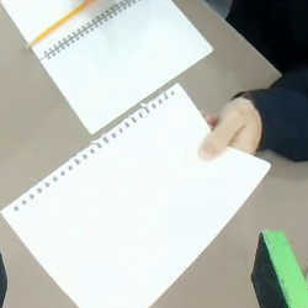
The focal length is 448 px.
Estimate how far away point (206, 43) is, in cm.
64.4
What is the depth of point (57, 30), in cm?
67.7
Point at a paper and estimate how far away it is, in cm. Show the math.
Location: (132, 210)
Edge pixels: (54, 279), (203, 135)
Size in the image = sqrt((203 - 54)**2 + (279 - 135)**2) = 207 px
Physical size ~ 27.7 cm
Depth = focal length * physical size / size in the image = 448 * 27.7 / 207 = 59.9 cm
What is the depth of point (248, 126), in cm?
54.7
